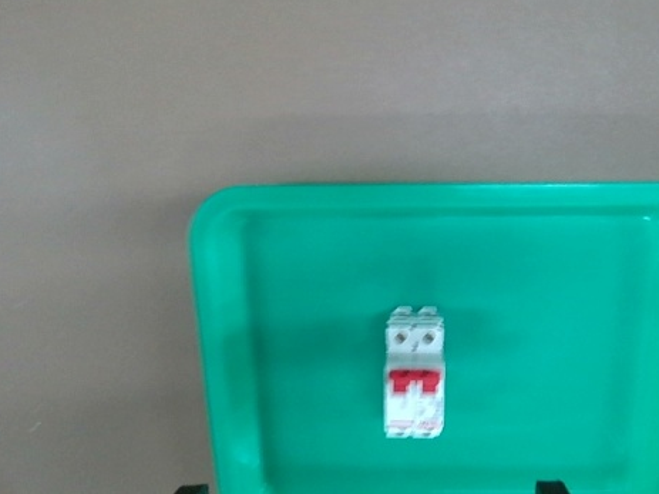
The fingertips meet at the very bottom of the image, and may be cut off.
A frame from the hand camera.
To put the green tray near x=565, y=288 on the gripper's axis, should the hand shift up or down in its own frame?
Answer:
Up.
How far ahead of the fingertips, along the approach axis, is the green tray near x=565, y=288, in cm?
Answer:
22.3 centimetres.
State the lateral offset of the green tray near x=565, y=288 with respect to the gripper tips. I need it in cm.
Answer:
Right: 12.2 centimetres.
